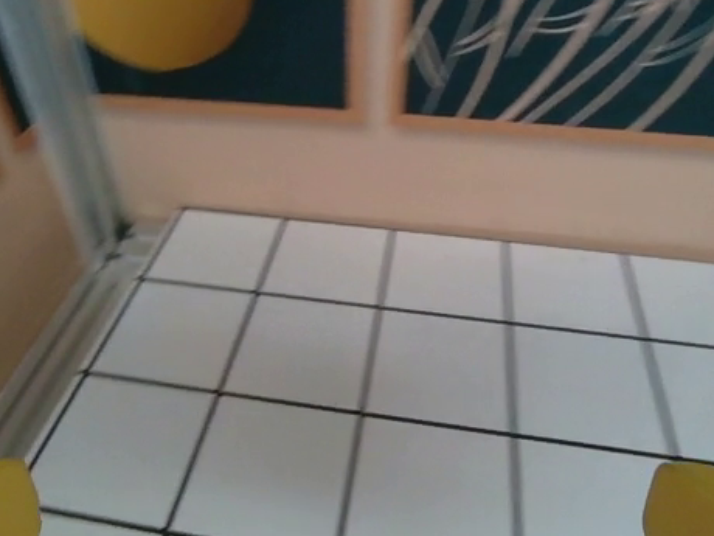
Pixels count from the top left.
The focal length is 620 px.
**Which is more close to camera, the surface at (219, 167) or the surface at (391, 336)?**
the surface at (391, 336)

**Which would the camera see as farther away: the surface at (24, 295) or the surface at (584, 6)?**
the surface at (24, 295)

**What distance separates the surface at (34, 126) from the surface at (219, 167) in meters?**
0.153 m

**What's the z-distance of the surface at (581, 341) from the camera in meters?**
0.463 m

**Find the distance between the surface at (100, 327) and the camera. Answer in meters.**
0.473 m

**What depth would a depth sensor at the camera report for the surface at (34, 126) in meters?**
0.486 m

